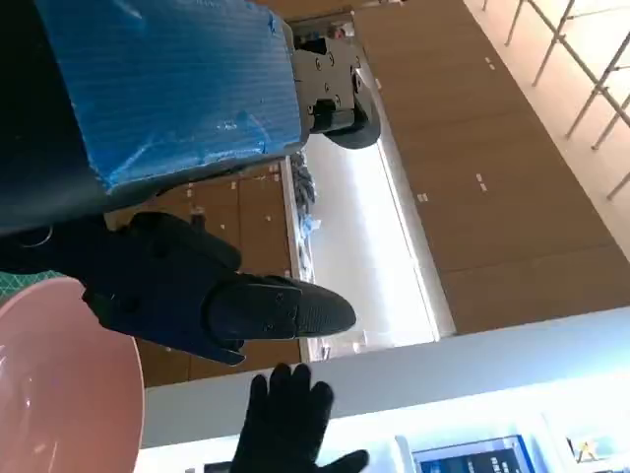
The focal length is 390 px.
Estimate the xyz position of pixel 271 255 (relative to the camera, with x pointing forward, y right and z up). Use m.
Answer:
(2.023, -0.222, -0.087)

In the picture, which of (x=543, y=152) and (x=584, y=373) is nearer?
(x=584, y=373)

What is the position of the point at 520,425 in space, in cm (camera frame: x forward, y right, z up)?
(100.6, 54.3, -48.9)

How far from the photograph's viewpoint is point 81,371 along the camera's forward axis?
1.024 feet

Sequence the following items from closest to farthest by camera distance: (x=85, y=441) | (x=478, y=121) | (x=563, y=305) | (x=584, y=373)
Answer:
(x=85, y=441) < (x=584, y=373) < (x=563, y=305) < (x=478, y=121)

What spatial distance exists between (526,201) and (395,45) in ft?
5.28

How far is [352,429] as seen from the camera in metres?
0.96

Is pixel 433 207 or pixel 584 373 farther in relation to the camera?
pixel 433 207

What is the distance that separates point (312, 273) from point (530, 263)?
1142mm

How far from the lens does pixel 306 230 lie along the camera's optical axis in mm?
2405

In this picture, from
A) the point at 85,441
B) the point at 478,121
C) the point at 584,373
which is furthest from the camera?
the point at 478,121

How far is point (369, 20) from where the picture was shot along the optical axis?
10.222 feet

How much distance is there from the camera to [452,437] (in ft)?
3.32

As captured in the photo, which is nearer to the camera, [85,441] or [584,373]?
[85,441]

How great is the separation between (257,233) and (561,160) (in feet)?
5.64

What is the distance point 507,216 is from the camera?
1980 mm

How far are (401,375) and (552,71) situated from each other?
2998 mm

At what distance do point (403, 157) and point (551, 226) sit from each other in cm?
87.1

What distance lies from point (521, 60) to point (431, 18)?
33.90 inches

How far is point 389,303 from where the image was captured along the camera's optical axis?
2.16m

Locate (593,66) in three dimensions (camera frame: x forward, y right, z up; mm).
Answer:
(2664, 1947, 1202)

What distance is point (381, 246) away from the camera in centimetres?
237.2

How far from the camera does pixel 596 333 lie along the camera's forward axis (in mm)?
936
